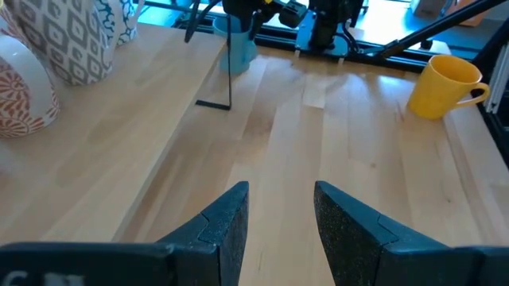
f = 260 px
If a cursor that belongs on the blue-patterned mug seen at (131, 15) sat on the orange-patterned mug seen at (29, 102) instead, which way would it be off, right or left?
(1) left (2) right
1
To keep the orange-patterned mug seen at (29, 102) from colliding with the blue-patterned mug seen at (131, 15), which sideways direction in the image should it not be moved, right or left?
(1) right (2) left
1
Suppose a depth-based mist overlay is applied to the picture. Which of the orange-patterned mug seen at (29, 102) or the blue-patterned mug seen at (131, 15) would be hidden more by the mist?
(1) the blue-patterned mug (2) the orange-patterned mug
1
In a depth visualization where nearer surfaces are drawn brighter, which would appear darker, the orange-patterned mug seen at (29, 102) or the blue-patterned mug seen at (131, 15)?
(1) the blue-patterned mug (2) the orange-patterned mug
1
